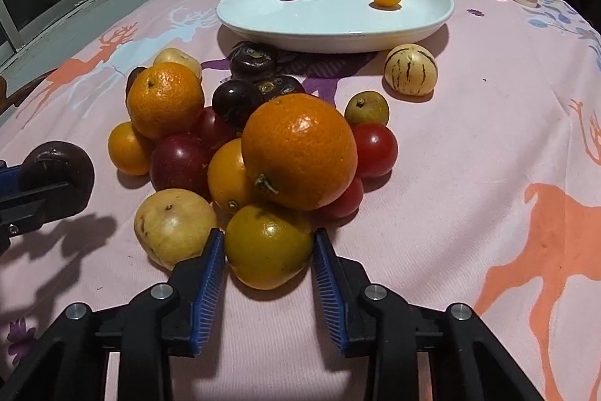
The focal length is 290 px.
I need the width of the big orange. Measure in metres. Answer: Approximately 0.041 m
Report the point-to-point distance between the big orange at (299,150) and the yellow-green citrus at (268,246). Measure in metres. Answer: Approximately 0.038 m
